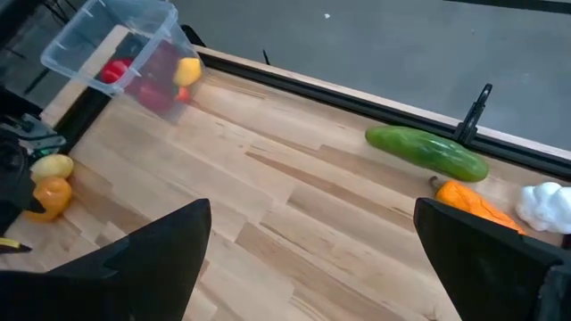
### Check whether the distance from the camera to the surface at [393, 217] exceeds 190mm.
yes

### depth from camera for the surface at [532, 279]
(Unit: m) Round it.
roughly 0.06m

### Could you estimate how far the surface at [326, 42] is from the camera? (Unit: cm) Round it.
roughly 171cm

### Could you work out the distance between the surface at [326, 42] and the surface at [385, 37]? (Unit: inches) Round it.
roughly 13in

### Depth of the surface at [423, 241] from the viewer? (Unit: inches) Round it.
roughly 4in

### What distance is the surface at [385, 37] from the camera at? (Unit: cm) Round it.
roughly 160cm

